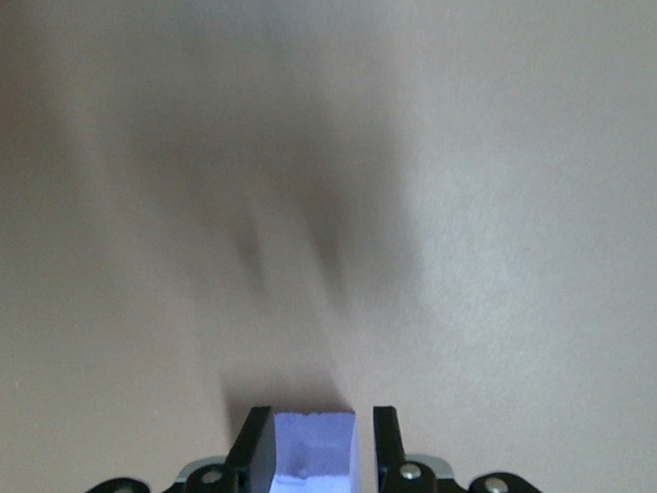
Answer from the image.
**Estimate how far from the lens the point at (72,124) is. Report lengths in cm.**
25.0 centimeters

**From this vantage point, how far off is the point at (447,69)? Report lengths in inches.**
8.9 inches

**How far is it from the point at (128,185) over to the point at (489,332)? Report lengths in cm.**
19.7 centimeters

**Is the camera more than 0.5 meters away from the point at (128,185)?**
Nope

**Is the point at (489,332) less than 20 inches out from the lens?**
Yep

